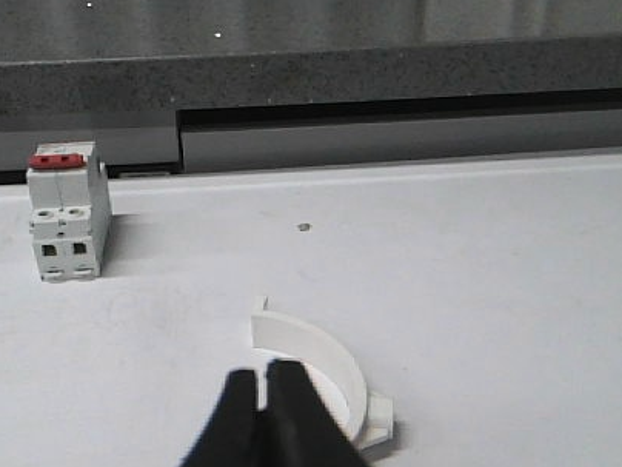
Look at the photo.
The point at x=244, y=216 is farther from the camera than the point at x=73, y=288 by 0.081 m.
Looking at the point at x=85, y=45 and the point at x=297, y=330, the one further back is the point at x=85, y=45.
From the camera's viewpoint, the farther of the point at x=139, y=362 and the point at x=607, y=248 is the point at x=607, y=248.
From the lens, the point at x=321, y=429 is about 0.093 m away.
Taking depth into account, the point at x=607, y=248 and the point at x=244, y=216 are 0.248 m apart.
